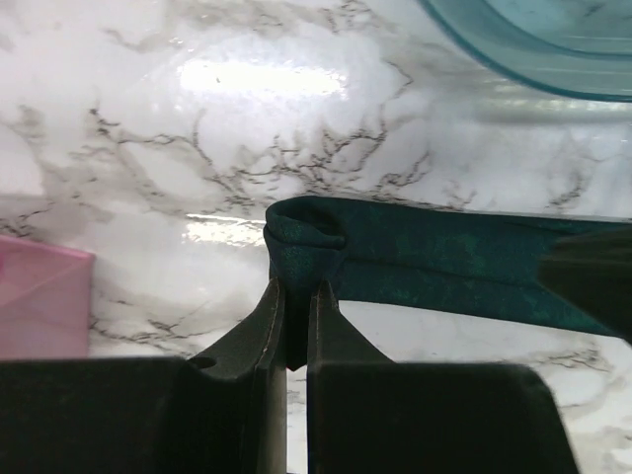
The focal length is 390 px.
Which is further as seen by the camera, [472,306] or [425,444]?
[472,306]

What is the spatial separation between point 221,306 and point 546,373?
195mm

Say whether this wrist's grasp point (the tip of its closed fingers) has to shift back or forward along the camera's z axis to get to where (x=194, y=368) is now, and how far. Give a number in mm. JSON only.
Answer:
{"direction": "back", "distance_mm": 113}

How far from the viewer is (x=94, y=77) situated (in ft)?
0.62

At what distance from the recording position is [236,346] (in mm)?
86

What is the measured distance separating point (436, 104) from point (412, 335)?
0.413 ft

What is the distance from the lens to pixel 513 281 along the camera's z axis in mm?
206

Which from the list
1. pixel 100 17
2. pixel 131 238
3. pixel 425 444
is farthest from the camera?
pixel 131 238

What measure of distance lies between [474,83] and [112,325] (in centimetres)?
24.0

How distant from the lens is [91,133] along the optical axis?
0.20 metres

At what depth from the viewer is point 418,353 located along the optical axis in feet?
0.74

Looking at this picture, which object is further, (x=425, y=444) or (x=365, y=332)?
(x=365, y=332)

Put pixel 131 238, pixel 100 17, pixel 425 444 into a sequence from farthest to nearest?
pixel 131 238 > pixel 100 17 > pixel 425 444

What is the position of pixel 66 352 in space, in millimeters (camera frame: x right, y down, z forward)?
(-140, 61, 212)

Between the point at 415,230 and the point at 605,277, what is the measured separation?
107 millimetres

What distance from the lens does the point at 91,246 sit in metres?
0.22

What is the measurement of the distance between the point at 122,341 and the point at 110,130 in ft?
0.41

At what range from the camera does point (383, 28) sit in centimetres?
17.7

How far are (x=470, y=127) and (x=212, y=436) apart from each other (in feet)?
0.61

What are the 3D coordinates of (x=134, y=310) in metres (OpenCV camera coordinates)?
(-0.109, 0.041, 0.227)

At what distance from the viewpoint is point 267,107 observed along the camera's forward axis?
0.19 meters

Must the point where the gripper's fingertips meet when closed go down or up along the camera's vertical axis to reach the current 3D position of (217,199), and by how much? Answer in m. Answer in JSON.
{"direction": "up", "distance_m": 0.041}

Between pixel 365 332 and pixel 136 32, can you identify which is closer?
pixel 136 32

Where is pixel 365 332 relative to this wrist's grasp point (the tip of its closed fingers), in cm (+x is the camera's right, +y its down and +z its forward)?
(3.4, 3.4, 7.5)

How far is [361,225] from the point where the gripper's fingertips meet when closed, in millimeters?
65

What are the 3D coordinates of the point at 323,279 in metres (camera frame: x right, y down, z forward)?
(0.002, 0.014, 0.139)

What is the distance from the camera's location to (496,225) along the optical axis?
199mm
